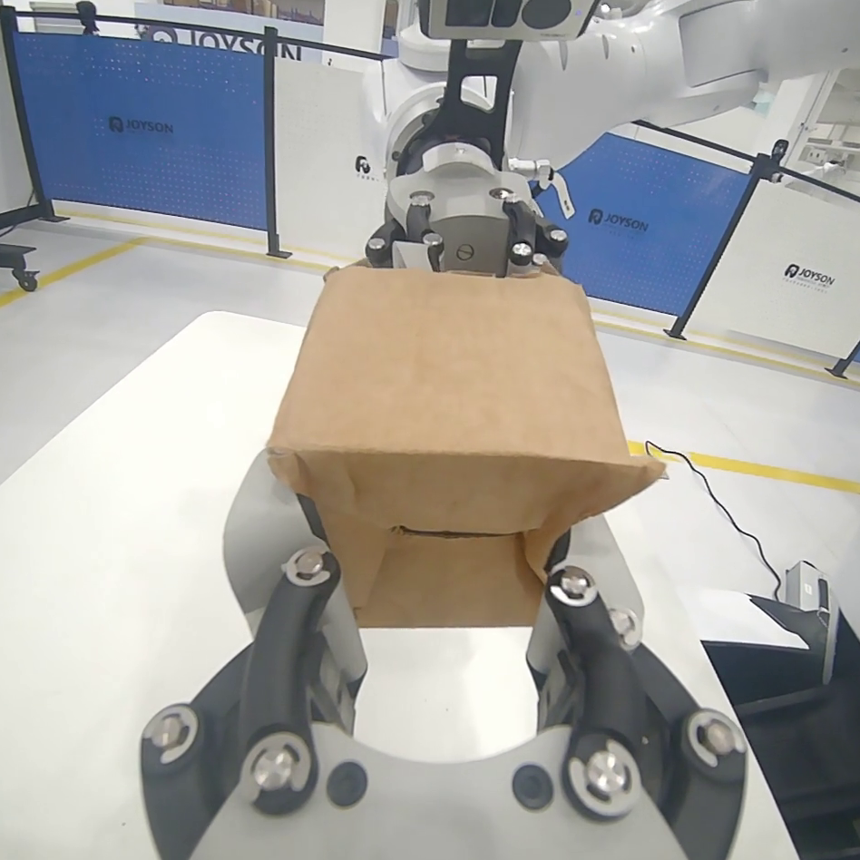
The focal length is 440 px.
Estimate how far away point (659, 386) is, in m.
2.440
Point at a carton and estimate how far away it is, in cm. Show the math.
Location: (445, 392)
Edges: (267, 447), (628, 447)
Apparent size = 628 - 267 = 361 px
Physical size ≈ 7.7 cm
Distance from the camera = focal length * physical size / apparent size = 440 * 7.7 / 361 = 9.4 cm
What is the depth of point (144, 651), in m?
0.268
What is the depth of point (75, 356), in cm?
156.7
